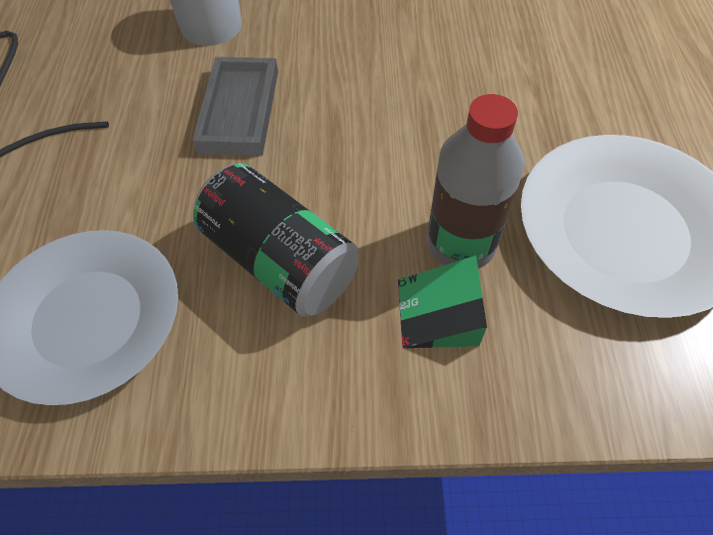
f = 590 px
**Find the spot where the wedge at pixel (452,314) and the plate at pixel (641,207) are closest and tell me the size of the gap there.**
5.0 cm

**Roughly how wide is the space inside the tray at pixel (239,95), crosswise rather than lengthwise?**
4.8 cm

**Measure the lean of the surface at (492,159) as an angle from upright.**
29 deg

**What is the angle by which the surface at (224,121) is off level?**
0 deg

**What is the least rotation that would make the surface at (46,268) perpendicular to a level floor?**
71 deg

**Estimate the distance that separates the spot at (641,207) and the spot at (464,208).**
19.1 cm

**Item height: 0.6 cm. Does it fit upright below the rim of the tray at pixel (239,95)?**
Yes

